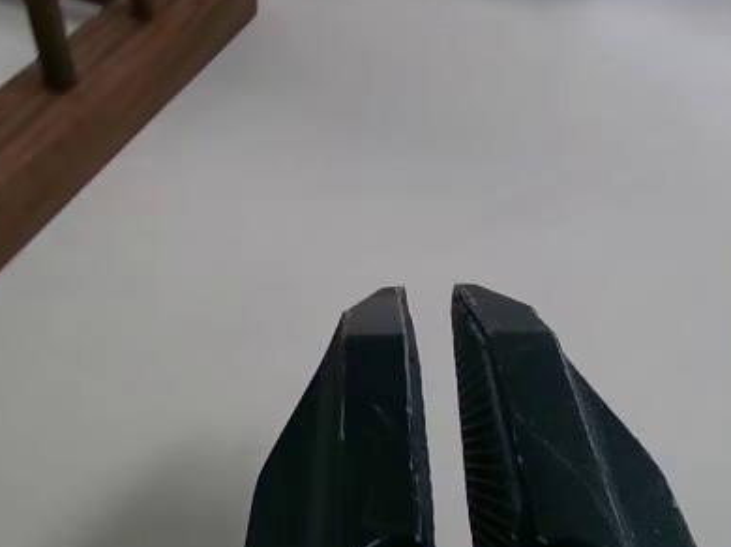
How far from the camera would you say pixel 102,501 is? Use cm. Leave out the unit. 12.7
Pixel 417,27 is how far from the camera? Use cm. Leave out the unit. 24.1
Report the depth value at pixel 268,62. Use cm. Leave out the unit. 22.2
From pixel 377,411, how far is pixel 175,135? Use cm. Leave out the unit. 14.4
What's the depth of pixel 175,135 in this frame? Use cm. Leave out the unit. 19.6
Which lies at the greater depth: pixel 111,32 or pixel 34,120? pixel 111,32
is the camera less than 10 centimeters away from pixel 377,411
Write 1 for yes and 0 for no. 1
